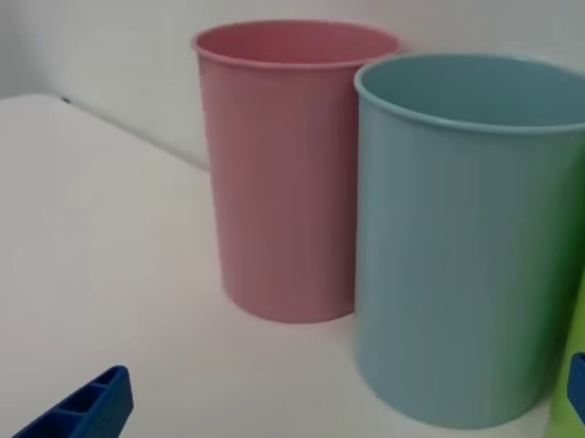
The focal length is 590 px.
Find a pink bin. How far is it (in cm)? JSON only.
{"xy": [282, 122], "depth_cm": 40.9}
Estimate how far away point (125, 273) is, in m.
0.57
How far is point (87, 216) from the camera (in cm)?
66.4
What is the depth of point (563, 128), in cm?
29.4
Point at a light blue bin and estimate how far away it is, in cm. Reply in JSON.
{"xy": [475, 212], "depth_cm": 32.1}
